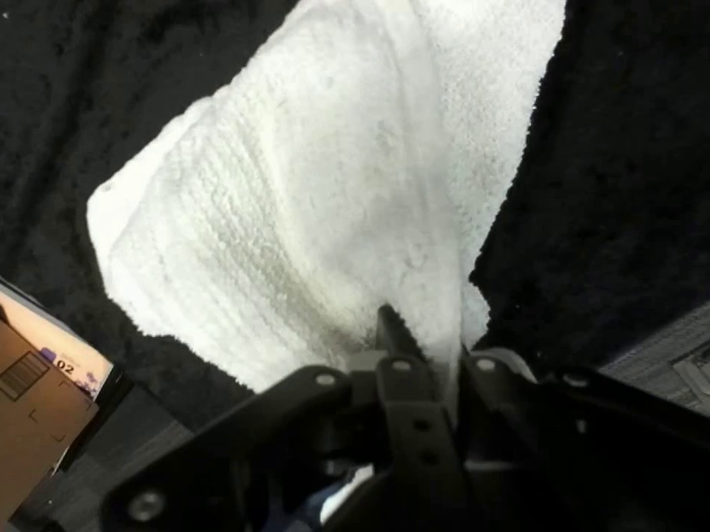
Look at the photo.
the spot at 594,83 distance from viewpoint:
22.1 cm
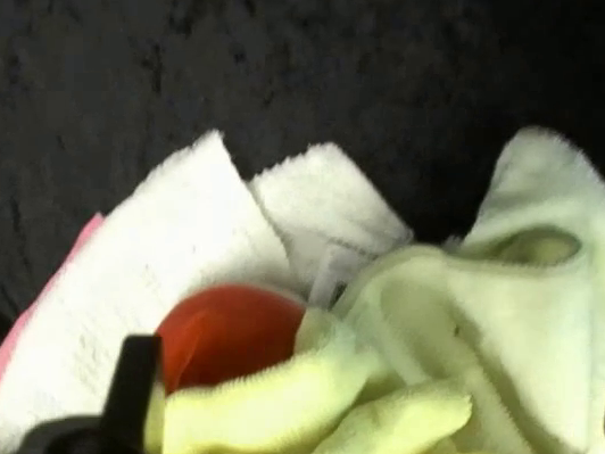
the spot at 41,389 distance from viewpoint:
35.9 cm
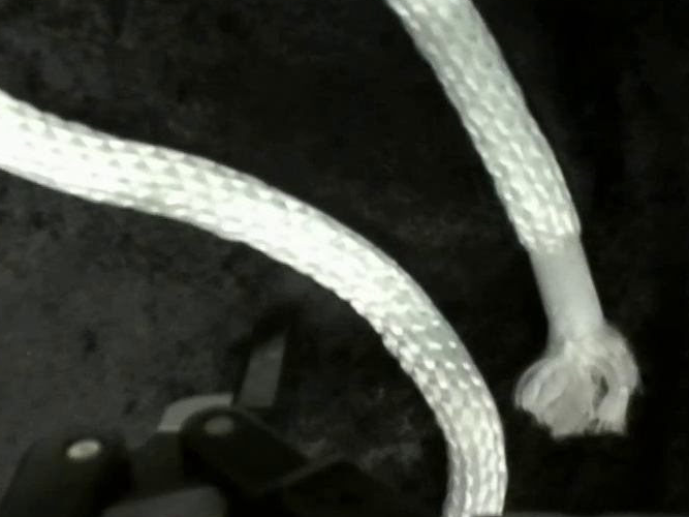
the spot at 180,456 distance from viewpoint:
11.3 cm
